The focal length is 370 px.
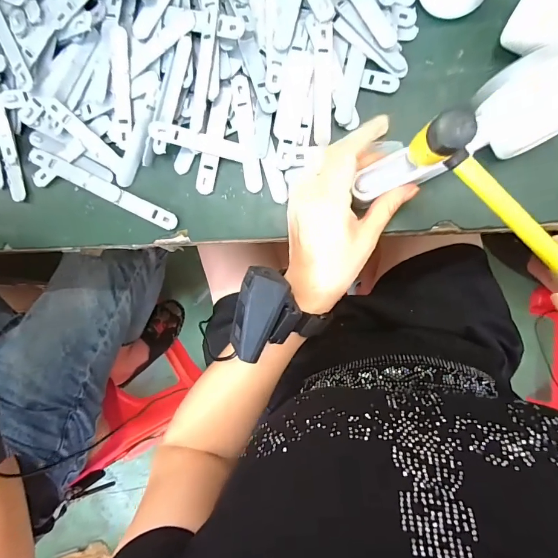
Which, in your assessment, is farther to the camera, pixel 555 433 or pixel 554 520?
pixel 555 433

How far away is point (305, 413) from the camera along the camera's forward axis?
0.729 feet

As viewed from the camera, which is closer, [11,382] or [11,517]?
[11,517]

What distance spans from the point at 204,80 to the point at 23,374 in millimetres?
465

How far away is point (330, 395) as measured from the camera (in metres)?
0.234

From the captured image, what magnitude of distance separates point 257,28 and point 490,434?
13.63 inches

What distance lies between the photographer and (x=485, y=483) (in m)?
0.177

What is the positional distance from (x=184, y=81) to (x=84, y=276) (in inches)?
13.47

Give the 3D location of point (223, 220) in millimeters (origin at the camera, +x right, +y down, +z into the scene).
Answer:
(-50, -52, 337)

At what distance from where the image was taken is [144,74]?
327mm

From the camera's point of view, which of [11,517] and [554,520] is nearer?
[554,520]

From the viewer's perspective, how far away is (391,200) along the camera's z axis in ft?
0.924

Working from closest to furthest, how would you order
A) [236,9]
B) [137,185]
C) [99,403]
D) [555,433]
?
[555,433]
[236,9]
[137,185]
[99,403]

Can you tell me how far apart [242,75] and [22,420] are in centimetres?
53.5

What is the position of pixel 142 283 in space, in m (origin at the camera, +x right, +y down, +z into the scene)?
(-0.226, 0.009, 0.614)

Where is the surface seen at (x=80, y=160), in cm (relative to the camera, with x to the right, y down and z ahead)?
(-18.7, -11.1, 35.3)

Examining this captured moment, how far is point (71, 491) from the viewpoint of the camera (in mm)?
610

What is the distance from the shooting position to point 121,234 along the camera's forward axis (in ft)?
1.142

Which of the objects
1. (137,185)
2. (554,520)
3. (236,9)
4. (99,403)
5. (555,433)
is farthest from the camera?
(99,403)

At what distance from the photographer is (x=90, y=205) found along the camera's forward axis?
35.4cm

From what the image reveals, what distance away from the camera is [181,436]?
1.066 ft

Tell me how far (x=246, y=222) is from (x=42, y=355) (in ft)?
1.257

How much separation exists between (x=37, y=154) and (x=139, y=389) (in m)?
0.794
